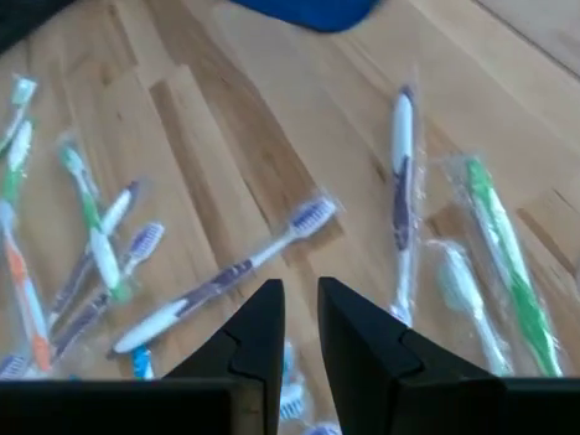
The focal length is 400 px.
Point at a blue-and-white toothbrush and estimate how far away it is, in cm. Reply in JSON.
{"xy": [316, 211], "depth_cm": 26.6}
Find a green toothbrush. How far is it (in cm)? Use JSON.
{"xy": [487, 206], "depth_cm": 22.6}
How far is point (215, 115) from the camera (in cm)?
33.6
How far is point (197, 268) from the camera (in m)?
0.285
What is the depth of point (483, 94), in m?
0.258
